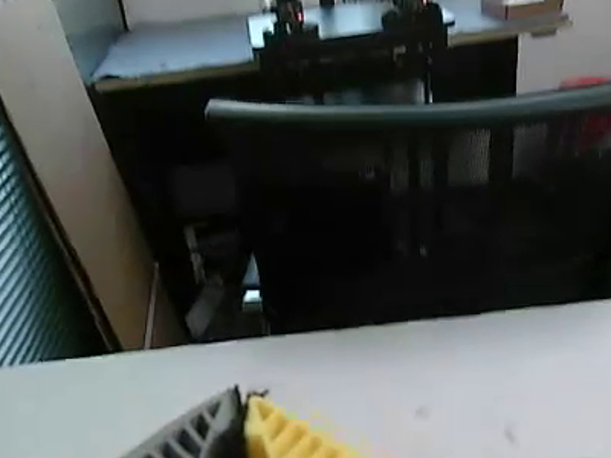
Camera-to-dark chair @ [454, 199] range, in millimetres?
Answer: ~718 mm.
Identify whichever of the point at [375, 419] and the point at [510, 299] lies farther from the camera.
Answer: The point at [510, 299].
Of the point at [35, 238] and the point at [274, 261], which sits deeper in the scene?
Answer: The point at [35, 238].
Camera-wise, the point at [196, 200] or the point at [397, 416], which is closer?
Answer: The point at [397, 416].
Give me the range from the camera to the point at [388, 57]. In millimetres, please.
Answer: ~1299 mm.
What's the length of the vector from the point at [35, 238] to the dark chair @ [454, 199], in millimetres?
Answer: ~841 mm.
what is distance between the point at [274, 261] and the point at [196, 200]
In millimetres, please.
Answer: ~982 mm.
